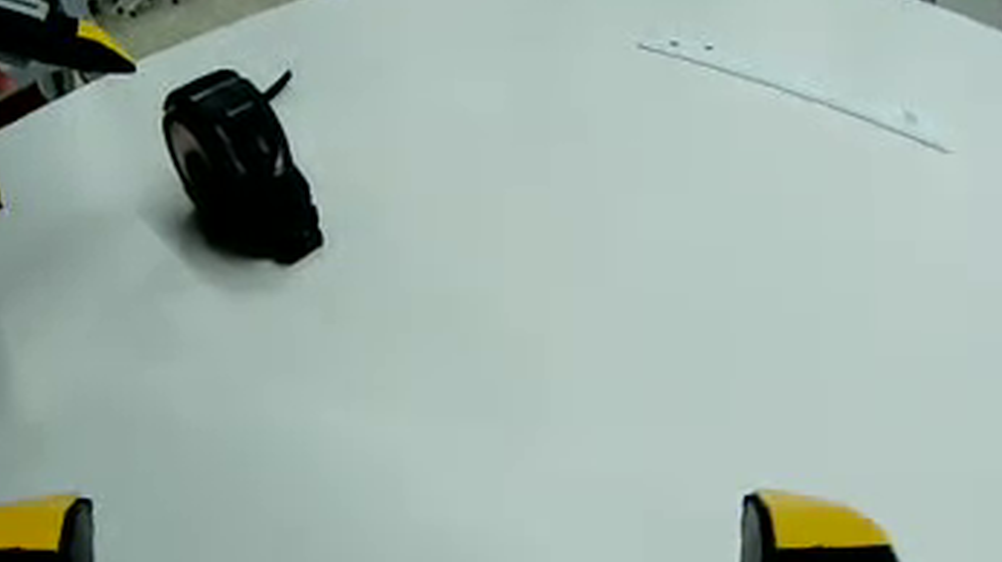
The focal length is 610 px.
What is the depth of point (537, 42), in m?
0.54
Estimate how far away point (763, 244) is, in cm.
28.6
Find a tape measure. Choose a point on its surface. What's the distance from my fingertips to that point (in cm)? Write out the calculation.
Where the fingertips would meet: pixel (439, 496), depth ≈ 12.5 cm
Tape measure: pixel (227, 143), depth ≈ 29.5 cm
Forward = object depth - fingertip depth = 29.5 - 12.5 = 17.0 cm
Right of the fingertips ≈ -10.1 cm
Down from the fingertips ≈ -9.8 cm
Total distance = sqrt(forward^2 + right^2 + down^2) = sqrt(17.0^2 + (-10.1)^2 + (-9.8)^2) = 22.1 cm
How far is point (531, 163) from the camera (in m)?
0.37
